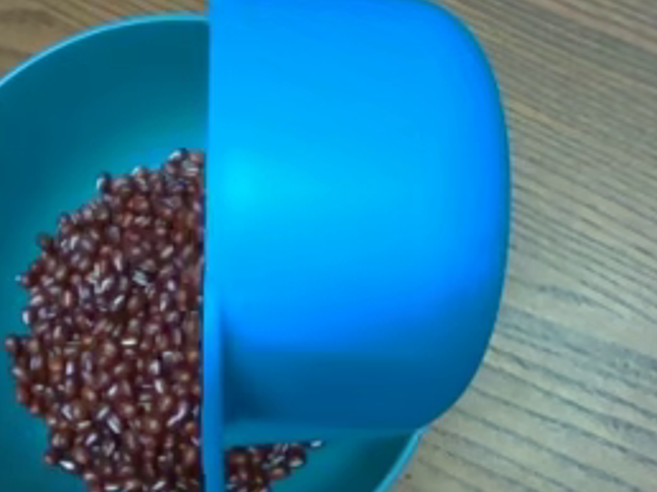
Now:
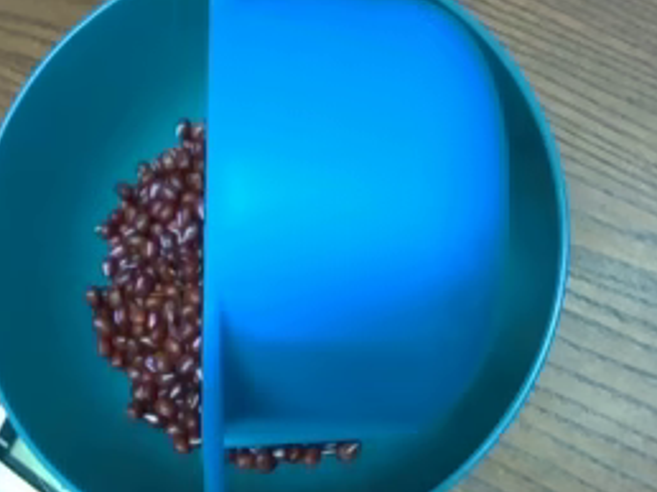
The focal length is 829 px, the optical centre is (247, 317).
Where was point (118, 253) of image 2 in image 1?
[37, 302]
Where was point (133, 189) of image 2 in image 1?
[53, 240]
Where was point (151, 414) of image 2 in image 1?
[67, 461]
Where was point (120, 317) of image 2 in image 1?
[38, 365]
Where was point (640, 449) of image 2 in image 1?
out of view
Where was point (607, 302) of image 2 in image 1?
[511, 350]
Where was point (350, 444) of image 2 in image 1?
[262, 487]
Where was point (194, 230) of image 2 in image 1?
[111, 282]
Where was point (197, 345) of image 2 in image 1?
[113, 392]
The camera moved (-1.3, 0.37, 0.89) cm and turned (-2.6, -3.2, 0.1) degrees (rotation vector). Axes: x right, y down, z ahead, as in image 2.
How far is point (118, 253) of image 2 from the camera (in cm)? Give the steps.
Same point in image 1: (37, 302)
Lens distortion: small
With the camera's turn undone = (37, 302) rotated by (2.6, 3.2, -0.1) degrees = (85, 265)
Shift in x = 85 - 118 = -33 px
Pixels from centre = 85 - 247 = -162 px
Depth = (focal length * move right - pixels from centre * move ahead) / shift = (829 * (-1.3) - (-162) * 0.89) / (-33) = (-1077.7 - (-144.18)) / (-33) = -933.52 / (-33) = 28.3 cm
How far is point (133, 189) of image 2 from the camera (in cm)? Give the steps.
Same point in image 1: (53, 240)
Lens distortion: small
With the camera's turn undone = (53, 240) rotated by (2.6, 3.2, -0.1) degrees = (100, 203)
Shift in x = 100 - 133 = -33 px
Pixels from centre = 100 - 247 = -147 px
Depth = (focal length * move right - pixels from centre * move ahead) / shift = (829 * (-1.3) - (-147) * 0.89) / (-33) = (-1077.7 - (-130.83)) / (-33) = -946.87 / (-33) = 28.7 cm
